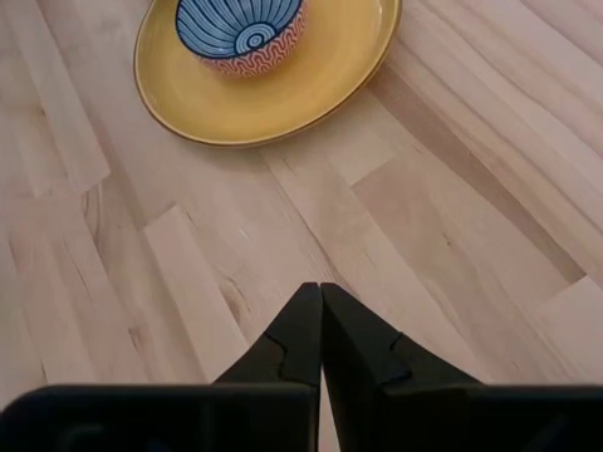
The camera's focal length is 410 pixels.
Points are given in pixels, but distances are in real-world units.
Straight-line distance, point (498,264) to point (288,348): 27 cm.
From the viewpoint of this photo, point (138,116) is 42 cm away.
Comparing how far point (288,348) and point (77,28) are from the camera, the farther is point (77,28).
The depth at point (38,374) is 36 cm.
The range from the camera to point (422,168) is 33 cm.
